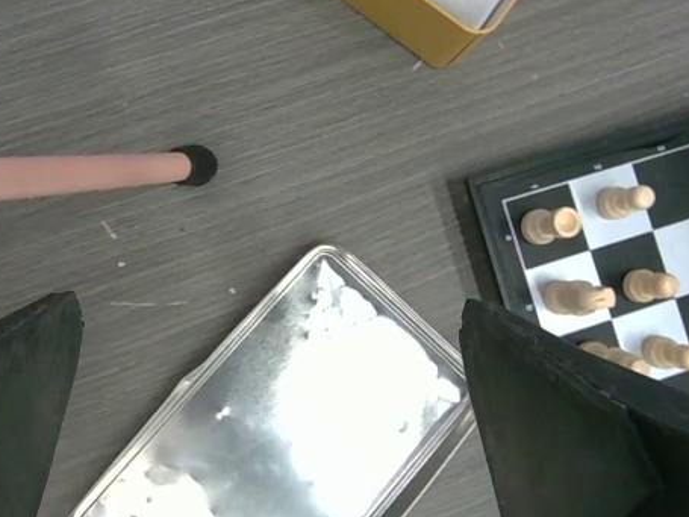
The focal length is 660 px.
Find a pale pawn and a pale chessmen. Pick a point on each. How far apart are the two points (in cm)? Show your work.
Pale pawn: at (545, 223), depth ≈ 30.4 cm
Pale chessmen: at (621, 200), depth ≈ 31.0 cm
Gap across the image ≈ 4.0 cm
Depth gap = 31.0 - 30.4 = 0.6 cm
Total distance = √(gap across the image² + depth gap²) = √(4.0² + 0.6²) = 4.0 cm
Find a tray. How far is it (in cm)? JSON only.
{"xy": [300, 438], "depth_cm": 32.3}
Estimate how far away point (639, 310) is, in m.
0.324
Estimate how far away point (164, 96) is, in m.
0.330
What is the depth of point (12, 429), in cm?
11.3
